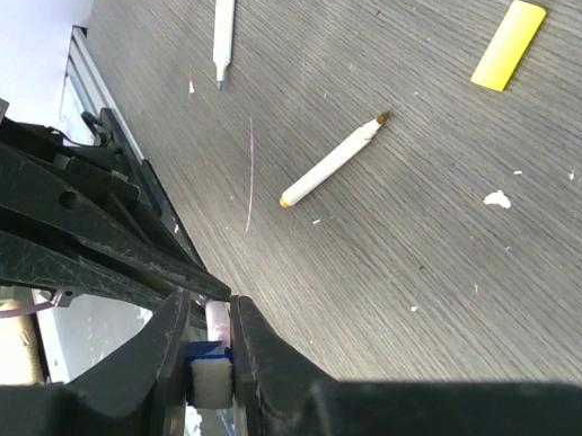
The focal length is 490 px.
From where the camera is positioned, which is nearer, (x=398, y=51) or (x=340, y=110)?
(x=398, y=51)

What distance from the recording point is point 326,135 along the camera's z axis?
0.285 meters

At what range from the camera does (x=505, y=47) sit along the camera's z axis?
7.79 inches

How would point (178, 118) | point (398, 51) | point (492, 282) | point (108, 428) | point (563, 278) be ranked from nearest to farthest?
point (108, 428), point (563, 278), point (492, 282), point (398, 51), point (178, 118)

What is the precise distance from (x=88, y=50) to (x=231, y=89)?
38.2 centimetres

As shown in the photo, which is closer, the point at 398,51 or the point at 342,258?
the point at 398,51

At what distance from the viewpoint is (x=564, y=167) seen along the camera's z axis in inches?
7.49

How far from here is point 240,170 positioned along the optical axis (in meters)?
0.352

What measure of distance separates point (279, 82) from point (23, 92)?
1.868 feet

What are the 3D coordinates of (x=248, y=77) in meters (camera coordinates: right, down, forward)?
(-0.031, -0.098, 0.343)

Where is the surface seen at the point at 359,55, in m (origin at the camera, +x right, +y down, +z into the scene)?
(0.034, -0.084, 0.265)

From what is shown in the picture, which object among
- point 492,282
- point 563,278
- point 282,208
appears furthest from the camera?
point 282,208

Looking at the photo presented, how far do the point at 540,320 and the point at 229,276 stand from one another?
21.9 centimetres

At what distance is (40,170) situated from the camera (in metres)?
0.182

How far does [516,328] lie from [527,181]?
2.24 inches

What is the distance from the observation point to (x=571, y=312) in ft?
0.615

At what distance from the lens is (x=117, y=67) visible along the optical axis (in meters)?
0.548

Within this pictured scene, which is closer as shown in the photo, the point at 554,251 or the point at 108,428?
the point at 108,428

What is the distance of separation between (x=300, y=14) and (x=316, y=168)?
0.097 m

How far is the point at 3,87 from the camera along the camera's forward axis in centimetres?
68.4

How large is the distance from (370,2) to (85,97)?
508 mm

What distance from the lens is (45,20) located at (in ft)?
2.188

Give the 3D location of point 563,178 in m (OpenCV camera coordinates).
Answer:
(0.096, -0.014, 0.191)
